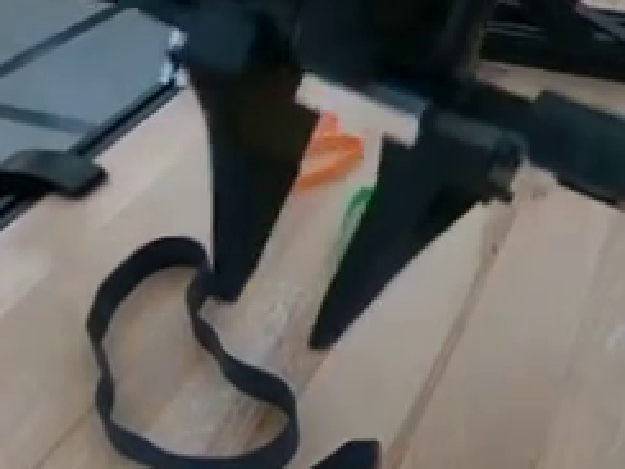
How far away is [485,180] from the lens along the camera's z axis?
23.1 cm

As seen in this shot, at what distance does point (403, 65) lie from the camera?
9.53 inches

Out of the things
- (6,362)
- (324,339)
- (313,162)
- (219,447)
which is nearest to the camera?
(324,339)

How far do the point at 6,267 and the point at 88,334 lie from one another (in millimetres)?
82

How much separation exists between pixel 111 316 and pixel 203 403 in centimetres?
7.0

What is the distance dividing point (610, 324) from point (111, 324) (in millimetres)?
213

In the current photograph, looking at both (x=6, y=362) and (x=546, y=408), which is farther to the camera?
(x=6, y=362)

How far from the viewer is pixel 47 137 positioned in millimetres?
2322

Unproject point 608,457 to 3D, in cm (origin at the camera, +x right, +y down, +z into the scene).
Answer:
(10.7, 8.0, 28.3)

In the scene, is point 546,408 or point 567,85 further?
point 567,85

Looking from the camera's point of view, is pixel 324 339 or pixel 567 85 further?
pixel 567 85

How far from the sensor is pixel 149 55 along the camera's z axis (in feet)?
9.005

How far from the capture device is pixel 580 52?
533mm

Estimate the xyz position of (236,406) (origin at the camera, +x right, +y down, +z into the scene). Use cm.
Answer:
(-2.8, 6.6, 31.9)

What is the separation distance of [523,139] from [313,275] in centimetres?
17.7

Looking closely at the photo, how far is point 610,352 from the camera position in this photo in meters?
0.327

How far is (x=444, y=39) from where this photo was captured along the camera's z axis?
0.780 feet

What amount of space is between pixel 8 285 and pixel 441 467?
0.709ft

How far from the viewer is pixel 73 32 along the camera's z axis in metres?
2.922

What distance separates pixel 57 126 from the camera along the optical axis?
7.804ft

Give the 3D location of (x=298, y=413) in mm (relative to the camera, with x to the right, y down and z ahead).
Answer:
(-5, 67, 308)

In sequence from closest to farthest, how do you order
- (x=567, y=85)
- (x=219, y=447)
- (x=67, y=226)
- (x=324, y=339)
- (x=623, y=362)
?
(x=324, y=339)
(x=219, y=447)
(x=623, y=362)
(x=67, y=226)
(x=567, y=85)

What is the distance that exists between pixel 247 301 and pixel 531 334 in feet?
0.408
